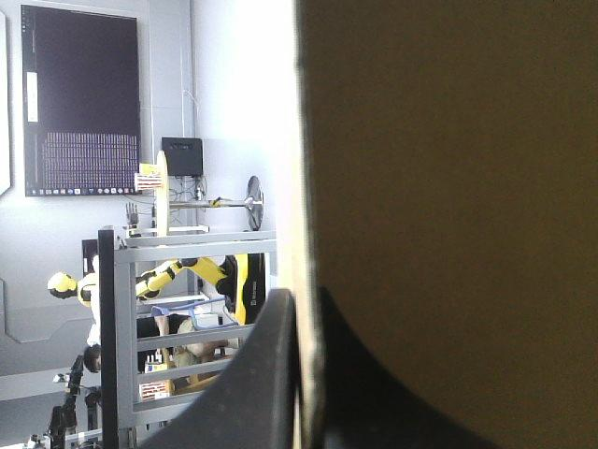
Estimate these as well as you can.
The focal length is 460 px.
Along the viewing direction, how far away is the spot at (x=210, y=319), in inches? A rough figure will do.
About 172 in from the camera.
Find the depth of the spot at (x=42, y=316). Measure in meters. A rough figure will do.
It's roughly 4.13 m from the lens.
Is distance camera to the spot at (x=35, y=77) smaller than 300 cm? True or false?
false
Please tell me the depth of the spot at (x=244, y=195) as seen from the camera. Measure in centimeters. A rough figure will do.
Maybe 353 cm.
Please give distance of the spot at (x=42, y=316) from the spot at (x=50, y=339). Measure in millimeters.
I get 214 mm.
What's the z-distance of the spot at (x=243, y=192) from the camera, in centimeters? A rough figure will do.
Its depth is about 356 cm.
